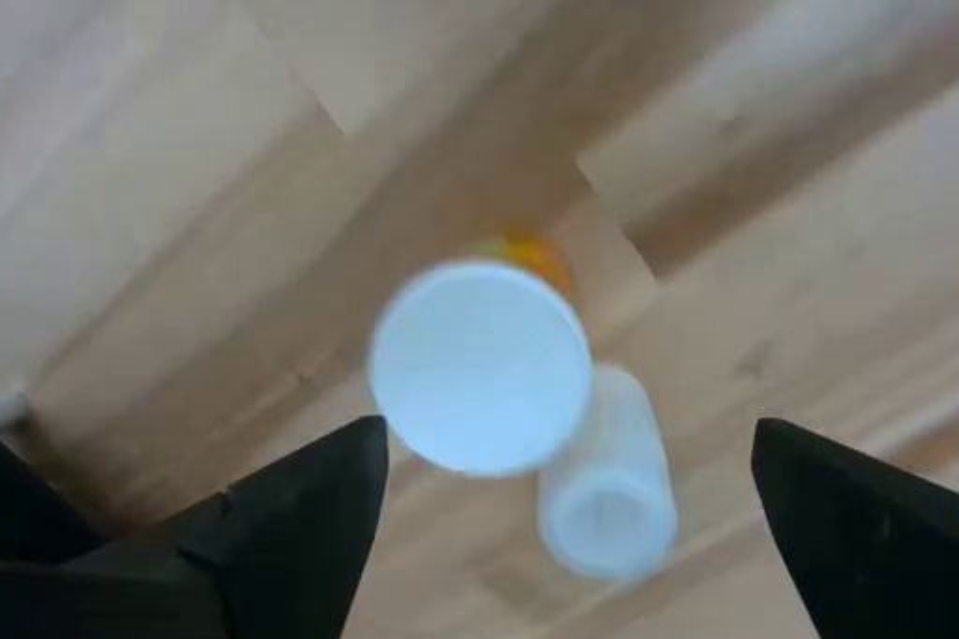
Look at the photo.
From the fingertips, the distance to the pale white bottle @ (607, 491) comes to 27 mm.
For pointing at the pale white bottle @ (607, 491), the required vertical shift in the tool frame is down.
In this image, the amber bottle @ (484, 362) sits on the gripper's left.
